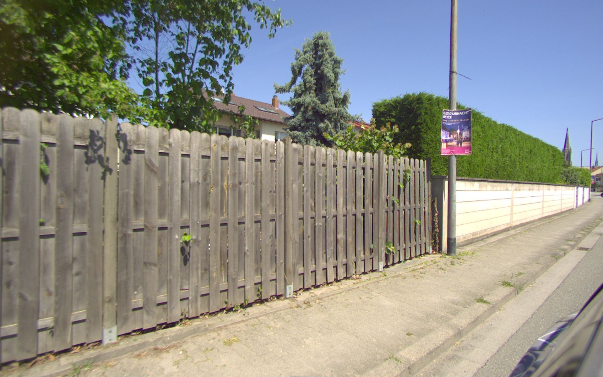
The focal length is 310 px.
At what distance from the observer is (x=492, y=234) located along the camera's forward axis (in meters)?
8.54

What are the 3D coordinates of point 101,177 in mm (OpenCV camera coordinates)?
(-1651, -60, 2626)

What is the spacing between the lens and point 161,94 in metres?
4.01

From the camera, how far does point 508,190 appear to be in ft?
31.3

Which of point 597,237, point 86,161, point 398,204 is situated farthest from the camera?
point 597,237

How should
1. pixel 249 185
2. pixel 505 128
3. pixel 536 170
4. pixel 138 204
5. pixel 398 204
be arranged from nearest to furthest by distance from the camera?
1. pixel 138 204
2. pixel 249 185
3. pixel 398 204
4. pixel 505 128
5. pixel 536 170

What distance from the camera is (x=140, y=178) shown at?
2844mm

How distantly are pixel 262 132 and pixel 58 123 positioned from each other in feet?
93.1

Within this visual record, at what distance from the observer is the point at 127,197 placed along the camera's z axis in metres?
2.75

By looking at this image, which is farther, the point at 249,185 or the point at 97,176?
the point at 249,185

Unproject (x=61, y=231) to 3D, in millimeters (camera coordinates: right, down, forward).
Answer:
(-1832, 348, 2417)

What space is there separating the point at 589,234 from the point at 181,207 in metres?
12.5

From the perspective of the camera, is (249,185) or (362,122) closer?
(249,185)

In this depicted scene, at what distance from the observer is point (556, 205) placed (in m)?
15.1

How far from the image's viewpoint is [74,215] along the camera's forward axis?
2503mm

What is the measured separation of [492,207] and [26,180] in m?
9.64

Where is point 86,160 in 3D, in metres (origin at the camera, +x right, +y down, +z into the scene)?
(-1.73, -0.19, 2.56)

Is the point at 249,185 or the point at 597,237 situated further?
the point at 597,237

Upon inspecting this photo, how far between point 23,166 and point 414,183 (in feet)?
18.3

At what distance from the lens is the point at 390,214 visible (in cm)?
526

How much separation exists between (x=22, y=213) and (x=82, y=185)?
16.5 inches

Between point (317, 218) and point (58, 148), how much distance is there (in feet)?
9.26

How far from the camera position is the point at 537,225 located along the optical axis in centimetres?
1081
